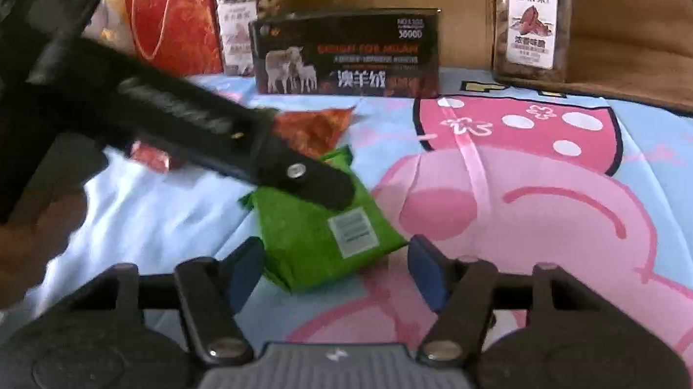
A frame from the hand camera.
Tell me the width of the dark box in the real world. About 8.3 cm
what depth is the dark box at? About 33.8 cm
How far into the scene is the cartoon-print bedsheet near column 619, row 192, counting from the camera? About 17.2 cm
